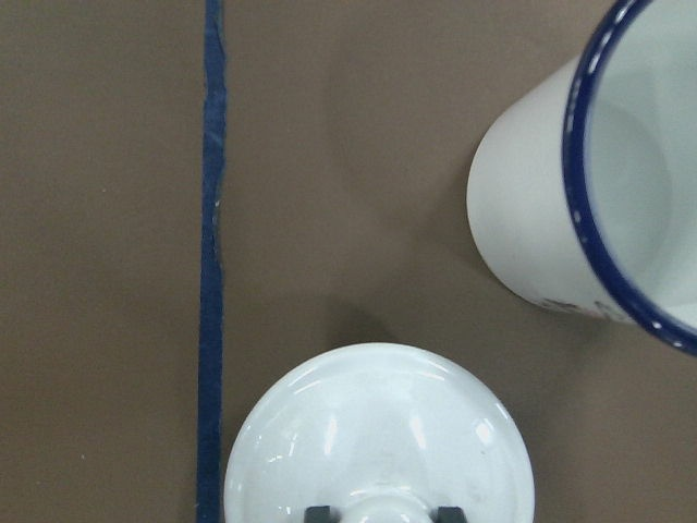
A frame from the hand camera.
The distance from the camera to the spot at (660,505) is 23 cm.
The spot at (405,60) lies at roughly 22 cm from the camera.
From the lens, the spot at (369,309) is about 22 cm away.
